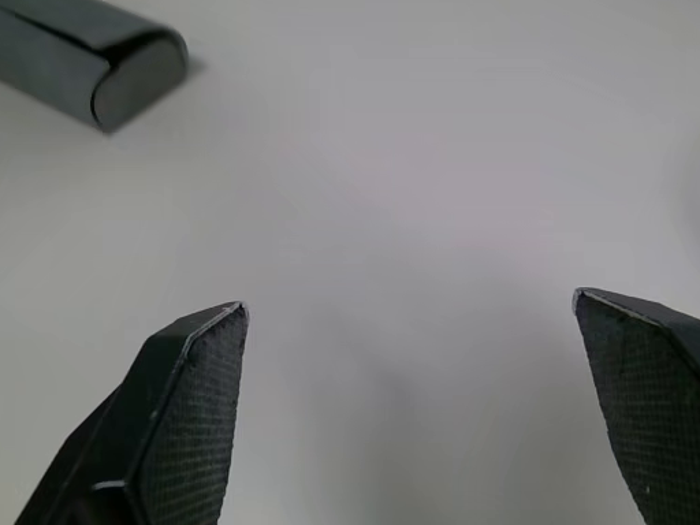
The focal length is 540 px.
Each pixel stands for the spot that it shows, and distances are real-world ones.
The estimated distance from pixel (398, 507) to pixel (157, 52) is 23.0 centimetres.
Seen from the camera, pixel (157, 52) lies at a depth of 26.2 centimetres.
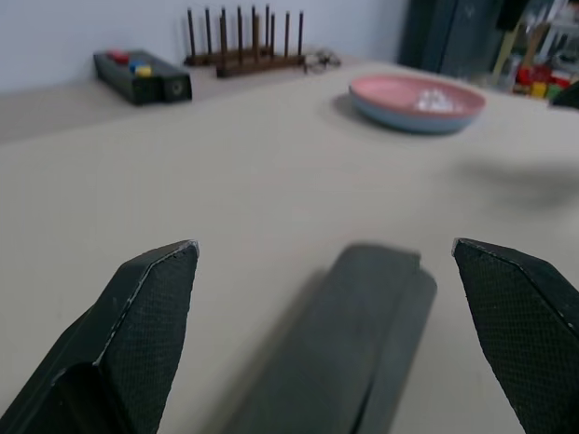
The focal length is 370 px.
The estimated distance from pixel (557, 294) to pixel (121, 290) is 8.0 centimetres.
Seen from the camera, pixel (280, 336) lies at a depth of 20.4 centimetres.
